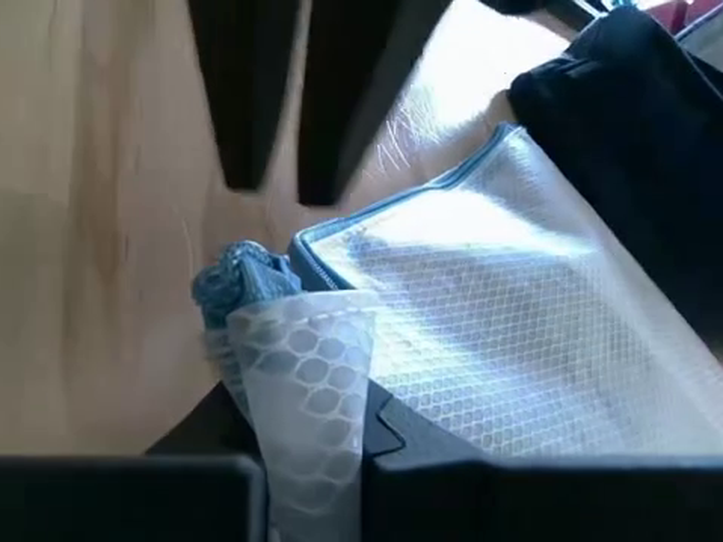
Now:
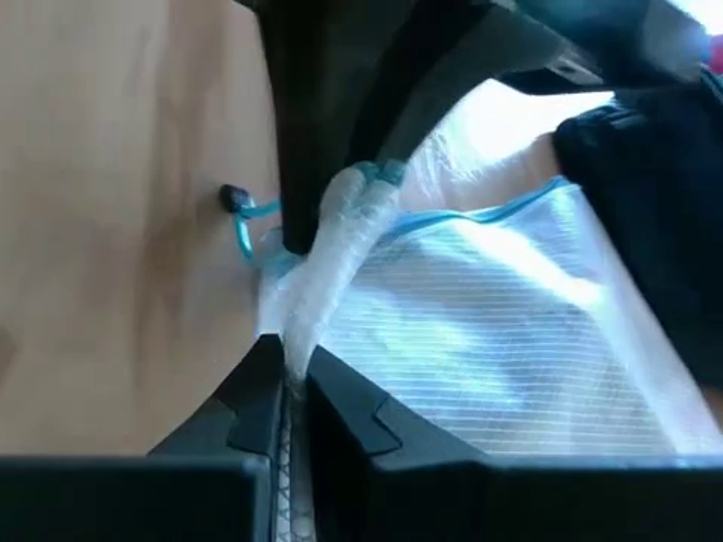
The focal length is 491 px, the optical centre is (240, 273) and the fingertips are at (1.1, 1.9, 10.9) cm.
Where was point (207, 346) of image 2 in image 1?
[152, 324]
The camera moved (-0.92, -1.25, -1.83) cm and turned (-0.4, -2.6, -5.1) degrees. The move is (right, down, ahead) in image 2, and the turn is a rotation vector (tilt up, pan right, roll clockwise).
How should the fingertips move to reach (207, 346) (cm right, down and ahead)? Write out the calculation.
In image 1: (152, 324)
Lens distortion: small
Without the rotation = (152, 324) rotated by (0.4, 2.6, 5.1) degrees = (171, 313)
Parallax in x = 171 - 207 = -36 px
Pixels from centre = 171 - 240 = -69 px
Depth = (focal length · move right - pixels from centre · move ahead) / parallax = (491 · (-0.92) - (-69) · (-1.83)) / (-36) = (-451.72 - 126.27) / (-36) = -577.99 / (-36) = 16.1 cm
Right of the camera = (x - centre x) · depth / focal length = (207 - 240) · 16.1 / 491 = -1.1 cm
Down from the camera = (y - centre y) · depth / focal length = (346 - 273) · 16.1 / 491 = 2.4 cm
Offset = (right, down, depth) - fingertips = (-1.1, 2.4, 16.1) - (1.1, 1.9, 10.9) = (-2.2, 0.5, 5.2) cm
Between the fingers? no
